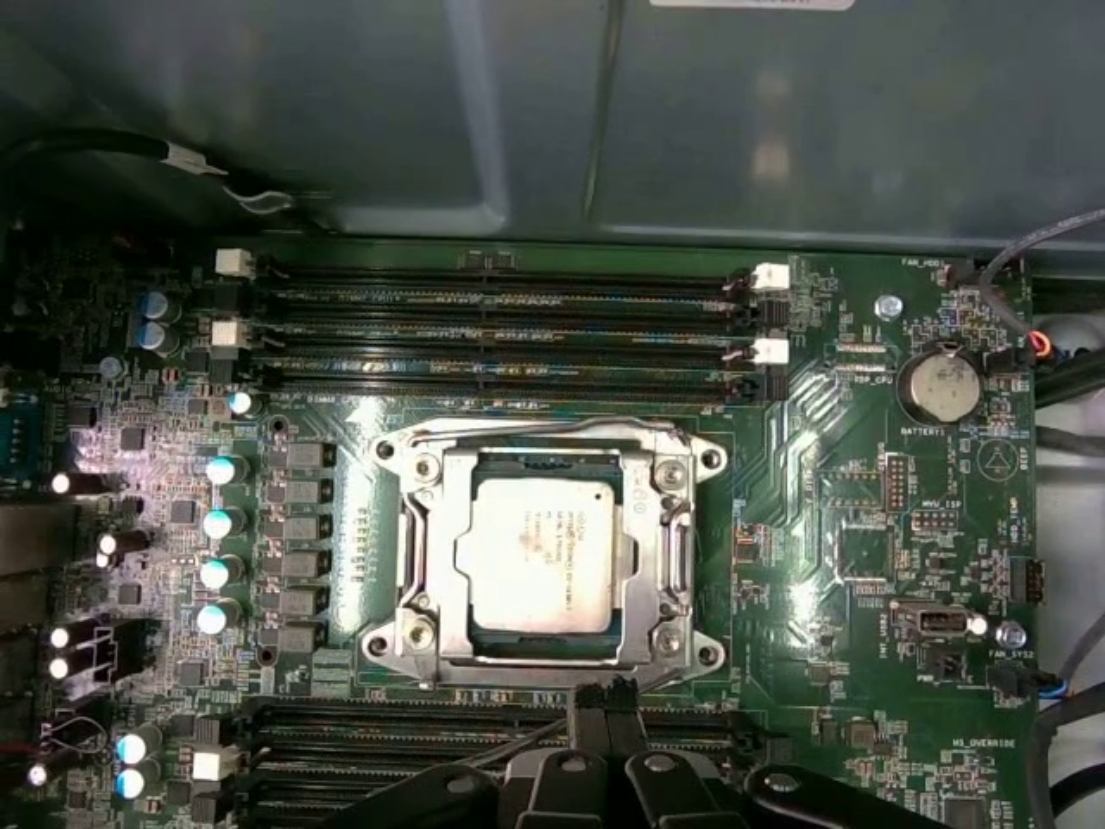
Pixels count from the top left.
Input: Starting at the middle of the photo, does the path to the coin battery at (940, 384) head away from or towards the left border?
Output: away from
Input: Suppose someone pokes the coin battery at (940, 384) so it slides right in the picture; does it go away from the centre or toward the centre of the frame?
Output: away from the centre
